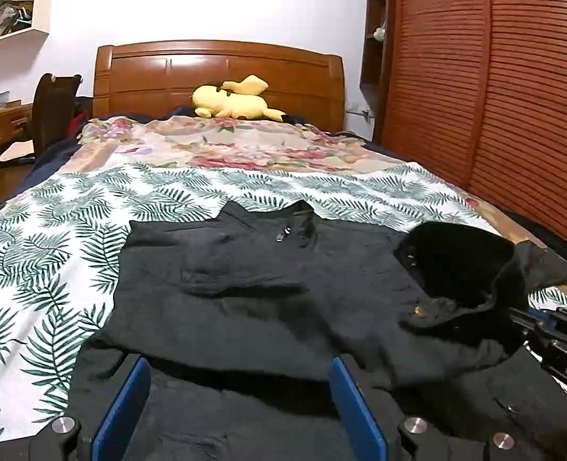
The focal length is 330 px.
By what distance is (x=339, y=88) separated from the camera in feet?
5.932

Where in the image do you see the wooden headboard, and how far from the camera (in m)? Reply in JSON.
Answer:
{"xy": [215, 66], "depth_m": 1.570}

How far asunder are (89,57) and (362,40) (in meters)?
1.585

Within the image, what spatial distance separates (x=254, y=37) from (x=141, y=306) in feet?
5.800

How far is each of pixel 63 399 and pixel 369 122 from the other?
6.716ft

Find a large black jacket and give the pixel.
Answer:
(247, 294)

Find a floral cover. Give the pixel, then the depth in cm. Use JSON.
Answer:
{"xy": [247, 147], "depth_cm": 123.8}

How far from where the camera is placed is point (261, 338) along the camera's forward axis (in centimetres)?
28.9

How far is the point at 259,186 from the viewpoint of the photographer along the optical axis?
77.5cm

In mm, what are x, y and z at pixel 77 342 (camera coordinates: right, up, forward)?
(-206, -107, 264)

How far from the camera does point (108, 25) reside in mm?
1338

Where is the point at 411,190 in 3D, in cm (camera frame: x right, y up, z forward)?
(36.2, 12.3, 87.1)

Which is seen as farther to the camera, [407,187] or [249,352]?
[407,187]

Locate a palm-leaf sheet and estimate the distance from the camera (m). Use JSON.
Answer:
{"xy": [35, 263], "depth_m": 0.371}

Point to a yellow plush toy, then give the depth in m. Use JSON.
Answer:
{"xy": [231, 101], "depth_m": 1.493}

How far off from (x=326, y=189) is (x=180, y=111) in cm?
99.7

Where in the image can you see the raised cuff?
(458, 268)

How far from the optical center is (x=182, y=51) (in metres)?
1.498

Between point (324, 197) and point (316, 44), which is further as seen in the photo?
point (316, 44)

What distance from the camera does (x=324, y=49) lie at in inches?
68.60

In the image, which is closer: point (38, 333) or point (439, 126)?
point (38, 333)

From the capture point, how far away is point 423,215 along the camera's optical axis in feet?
2.398

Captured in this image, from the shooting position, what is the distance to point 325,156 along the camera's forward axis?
3.967 feet
